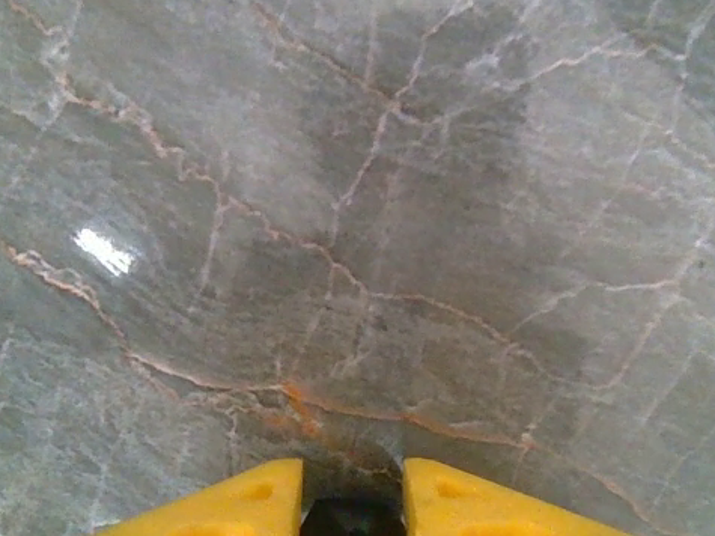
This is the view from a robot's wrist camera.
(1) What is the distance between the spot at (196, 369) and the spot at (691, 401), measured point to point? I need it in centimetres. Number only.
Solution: 7.4
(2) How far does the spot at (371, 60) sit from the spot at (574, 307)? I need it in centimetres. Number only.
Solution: 4.4
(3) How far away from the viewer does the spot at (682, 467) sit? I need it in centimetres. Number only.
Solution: 8.9
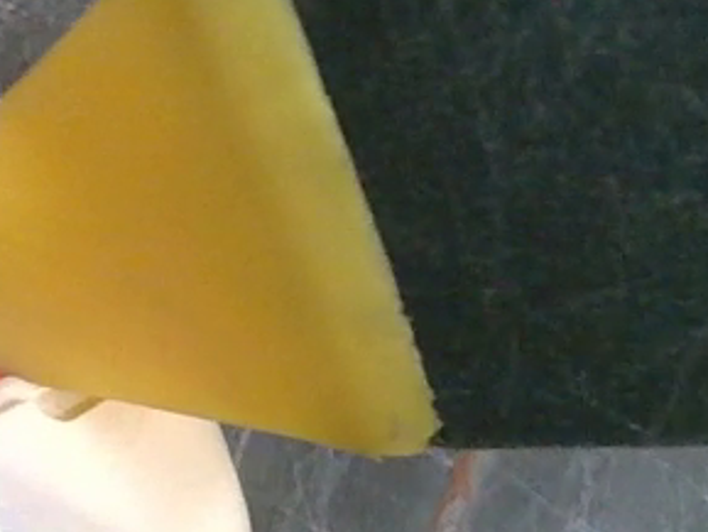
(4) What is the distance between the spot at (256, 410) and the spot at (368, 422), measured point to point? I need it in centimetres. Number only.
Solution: 0.8
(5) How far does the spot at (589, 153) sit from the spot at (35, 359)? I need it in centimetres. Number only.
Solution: 3.9
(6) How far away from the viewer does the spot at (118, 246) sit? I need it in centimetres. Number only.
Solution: 6.0
